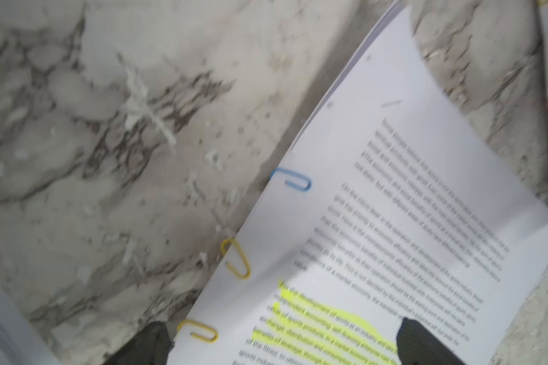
Q: Is the gripper currently to the right of the yellow paperclip located at <231, 240>, so that it must move left?
A: Yes.
Q: How far away from the viewer does the blue paperclip located at <291, 184> sit? Roughly is fine. Reply in plain English.
A: The camera is 12 cm from the blue paperclip located at <291, 184>.
Q: would 8 cm of forward travel leave the gripper short of the yellow paperclip located at <231, 240>
A: No.
Q: The blue paperclip located at <291, 184>: how far above or below the gripper axis, as the wrist camera sees it? Roughly is fine. Reply in plain English.
A: About 4 cm up.
